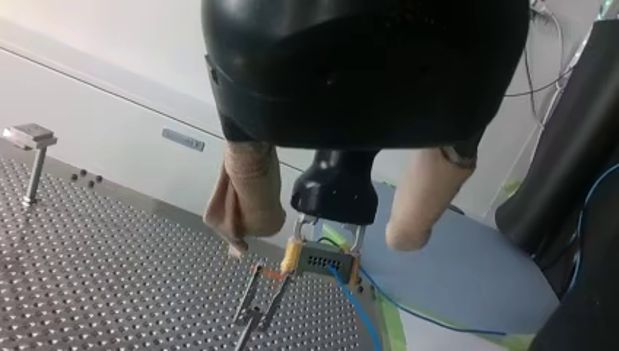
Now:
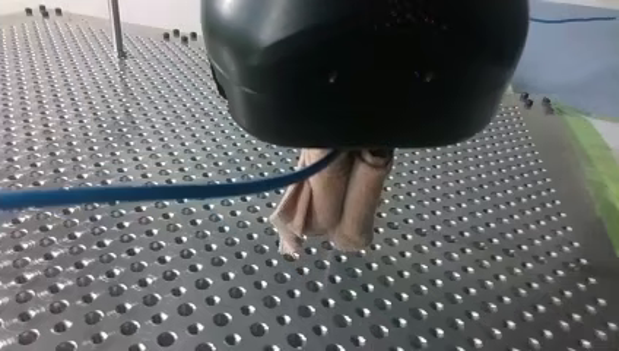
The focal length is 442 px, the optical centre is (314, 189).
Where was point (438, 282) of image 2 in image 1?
out of view
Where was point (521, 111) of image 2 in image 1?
[354, 297]
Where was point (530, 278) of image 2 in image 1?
out of view
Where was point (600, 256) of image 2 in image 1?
out of view
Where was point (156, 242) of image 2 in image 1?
out of view
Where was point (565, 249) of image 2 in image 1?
out of view
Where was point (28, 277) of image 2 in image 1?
out of view
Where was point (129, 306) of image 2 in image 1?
out of view
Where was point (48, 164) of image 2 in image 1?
out of view
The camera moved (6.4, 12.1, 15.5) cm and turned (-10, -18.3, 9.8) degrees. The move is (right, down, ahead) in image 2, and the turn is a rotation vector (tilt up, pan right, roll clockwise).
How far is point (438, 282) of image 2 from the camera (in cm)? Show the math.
In image 1: out of view, so can't triangulate
Depth by eye: about 28.1 cm
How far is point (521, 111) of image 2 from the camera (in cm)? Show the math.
In image 1: (354, 297)
Lens distortion: small
Without the rotation = (354, 297) rotated by (10, 18.3, -9.8) degrees = (515, 202)
Shift in y = 202 - 111 = 91 px
Pixels from centre = 202 - 189 = 13 px
Depth = (focal length * move down - pixels from centre * move ahead) / shift = (442 * 12.1 - 13 * 15.5) / 91 = (5348.2 - 201.5) / 91 = 5146.7 / 91 = 56.6 cm
